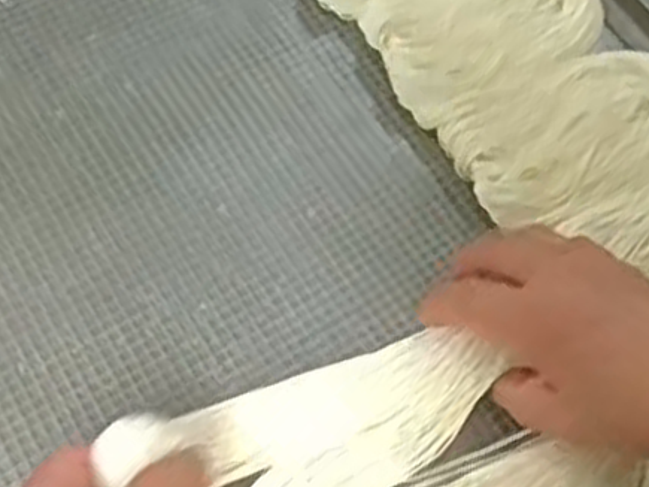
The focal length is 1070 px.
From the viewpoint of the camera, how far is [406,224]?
0.564 meters

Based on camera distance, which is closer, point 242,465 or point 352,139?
point 242,465

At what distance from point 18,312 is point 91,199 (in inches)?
2.73

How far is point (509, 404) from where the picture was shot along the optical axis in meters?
0.492

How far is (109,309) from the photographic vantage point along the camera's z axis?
1.759ft

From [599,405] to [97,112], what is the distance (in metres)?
0.310

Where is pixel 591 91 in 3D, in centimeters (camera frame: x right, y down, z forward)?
(14.8, -8.4, 58.4)

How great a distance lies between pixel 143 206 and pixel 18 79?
0.348ft

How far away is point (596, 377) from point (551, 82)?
0.208m

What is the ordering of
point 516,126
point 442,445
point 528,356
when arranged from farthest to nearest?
point 516,126 → point 442,445 → point 528,356

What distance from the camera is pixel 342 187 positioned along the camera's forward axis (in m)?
0.575

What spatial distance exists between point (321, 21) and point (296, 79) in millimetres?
40

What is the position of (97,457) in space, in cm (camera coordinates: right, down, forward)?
(-8.3, 7.9, 40.6)

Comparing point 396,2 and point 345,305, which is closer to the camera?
point 345,305

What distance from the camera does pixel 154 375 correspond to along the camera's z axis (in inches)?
20.58

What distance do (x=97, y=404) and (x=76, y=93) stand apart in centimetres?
17.6

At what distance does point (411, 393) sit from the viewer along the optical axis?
50.5cm

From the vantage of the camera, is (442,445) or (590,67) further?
(590,67)

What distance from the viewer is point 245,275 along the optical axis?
548 mm

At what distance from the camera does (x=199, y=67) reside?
0.605m

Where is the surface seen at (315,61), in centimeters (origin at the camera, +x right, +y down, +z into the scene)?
(-0.5, -10.3, 60.8)

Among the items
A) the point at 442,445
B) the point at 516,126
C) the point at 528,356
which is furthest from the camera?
the point at 516,126

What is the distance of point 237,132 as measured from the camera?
590mm
